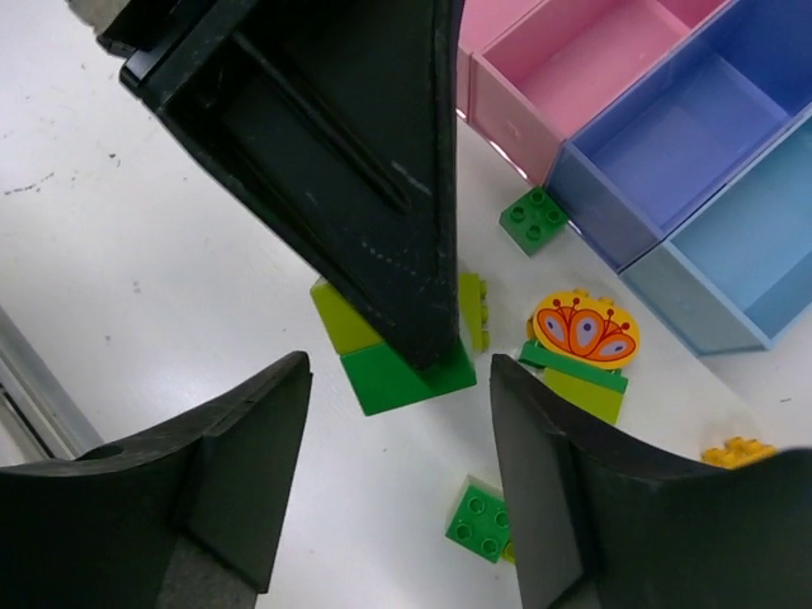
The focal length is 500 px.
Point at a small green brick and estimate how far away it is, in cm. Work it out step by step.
Position in the image: (533, 220)
Edge pixels: (511, 238), (554, 202)
Size in pixels = sqrt((554 - 511)^2 + (238 - 202)^2) = 56 px
True size ≈ 3.6 cm
Distance from the camera = focal length * true size / size in pixels = 500 * 3.6 / 56 = 32.1 cm
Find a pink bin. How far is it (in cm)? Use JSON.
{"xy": [596, 70], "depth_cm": 35.6}
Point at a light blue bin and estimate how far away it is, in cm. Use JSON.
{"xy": [780, 242], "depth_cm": 32.4}
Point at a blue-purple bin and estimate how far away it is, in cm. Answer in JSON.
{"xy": [711, 127], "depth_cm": 34.2}
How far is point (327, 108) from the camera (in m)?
0.10
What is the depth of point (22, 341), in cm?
35.3
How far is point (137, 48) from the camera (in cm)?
9.4
